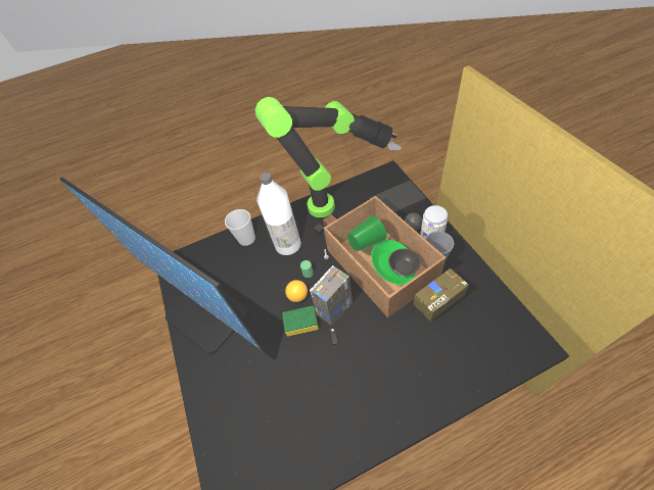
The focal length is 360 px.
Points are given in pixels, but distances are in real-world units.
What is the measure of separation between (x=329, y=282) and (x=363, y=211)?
0.31 metres

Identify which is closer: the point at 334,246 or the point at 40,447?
the point at 334,246

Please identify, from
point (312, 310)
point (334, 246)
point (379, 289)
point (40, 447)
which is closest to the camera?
point (379, 289)

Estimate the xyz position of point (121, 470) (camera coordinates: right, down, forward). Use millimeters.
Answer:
(-951, 1041, 1684)

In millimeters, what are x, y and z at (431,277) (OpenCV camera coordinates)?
(294, 90, 1025)

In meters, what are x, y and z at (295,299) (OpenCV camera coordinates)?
(-0.090, 0.158, 1.055)

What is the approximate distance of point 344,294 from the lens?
0.99m

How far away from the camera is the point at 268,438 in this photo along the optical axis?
88.6 centimetres

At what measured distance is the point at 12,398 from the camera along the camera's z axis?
1.94m

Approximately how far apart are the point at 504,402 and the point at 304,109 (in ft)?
5.10

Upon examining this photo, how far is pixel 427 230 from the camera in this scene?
1120 millimetres

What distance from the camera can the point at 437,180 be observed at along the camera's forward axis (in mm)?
2525

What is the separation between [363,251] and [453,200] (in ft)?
2.27

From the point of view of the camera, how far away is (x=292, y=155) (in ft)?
3.45

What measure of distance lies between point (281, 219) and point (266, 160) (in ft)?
6.26

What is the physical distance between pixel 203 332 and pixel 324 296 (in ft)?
1.30

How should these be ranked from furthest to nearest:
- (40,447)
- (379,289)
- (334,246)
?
(40,447) → (334,246) → (379,289)

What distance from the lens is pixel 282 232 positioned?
1.10 metres

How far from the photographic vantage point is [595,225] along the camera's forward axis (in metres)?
1.01

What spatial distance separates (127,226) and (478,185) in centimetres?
122.2

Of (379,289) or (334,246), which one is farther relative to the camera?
(334,246)

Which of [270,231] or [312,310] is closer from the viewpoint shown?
[312,310]

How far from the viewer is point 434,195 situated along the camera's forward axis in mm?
2447
